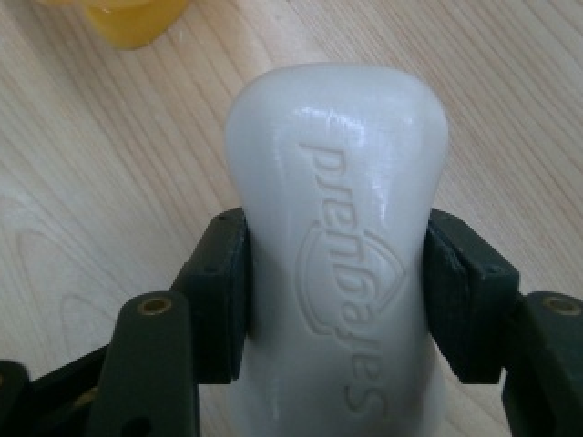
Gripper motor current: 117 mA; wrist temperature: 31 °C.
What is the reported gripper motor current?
117 mA
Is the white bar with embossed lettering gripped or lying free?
The white bar is gripped between the two dark jaws.
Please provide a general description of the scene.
A white bar of soap embossed with the word "Safeguard" is held between two dark gripper jaws. Beneath it is a light surface with a wood grain pattern. Part of a yellow object is visible near the upper left edge.
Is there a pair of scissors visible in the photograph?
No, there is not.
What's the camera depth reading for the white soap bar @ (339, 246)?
~66 millimeters
